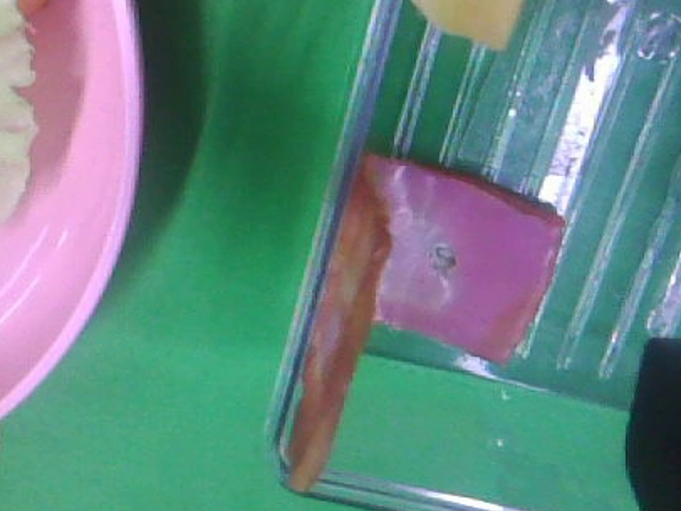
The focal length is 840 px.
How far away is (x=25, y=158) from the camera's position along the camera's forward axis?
174mm

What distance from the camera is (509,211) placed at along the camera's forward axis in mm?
196

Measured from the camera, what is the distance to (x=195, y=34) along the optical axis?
7.27 inches

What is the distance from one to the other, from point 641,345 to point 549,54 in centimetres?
8.0

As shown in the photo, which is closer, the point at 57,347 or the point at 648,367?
the point at 648,367

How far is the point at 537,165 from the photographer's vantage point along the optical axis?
0.198 m

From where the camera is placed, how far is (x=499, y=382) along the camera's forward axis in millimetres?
221

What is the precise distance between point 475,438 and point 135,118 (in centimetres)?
11.2

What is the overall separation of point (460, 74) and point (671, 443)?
0.332ft

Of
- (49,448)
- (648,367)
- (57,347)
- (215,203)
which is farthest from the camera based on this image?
(49,448)

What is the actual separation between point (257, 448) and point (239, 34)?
0.110 m

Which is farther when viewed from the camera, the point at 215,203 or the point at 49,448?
the point at 49,448

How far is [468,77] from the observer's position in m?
0.190

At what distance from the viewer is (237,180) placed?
199mm

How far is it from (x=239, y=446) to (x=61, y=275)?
7.2 cm

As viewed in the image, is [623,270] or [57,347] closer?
[57,347]

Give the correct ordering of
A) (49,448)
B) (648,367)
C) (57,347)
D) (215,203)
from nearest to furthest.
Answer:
(648,367)
(57,347)
(215,203)
(49,448)

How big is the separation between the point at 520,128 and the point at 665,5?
0.133 ft

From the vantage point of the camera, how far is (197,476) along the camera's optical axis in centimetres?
23.2

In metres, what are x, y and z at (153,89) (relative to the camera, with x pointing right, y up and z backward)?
(-0.043, 0.038, -0.190)

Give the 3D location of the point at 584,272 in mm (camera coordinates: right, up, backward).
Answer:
(60, -4, -209)

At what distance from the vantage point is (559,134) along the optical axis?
7.70 inches

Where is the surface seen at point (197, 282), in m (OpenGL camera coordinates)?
(-0.036, -0.007, -0.209)
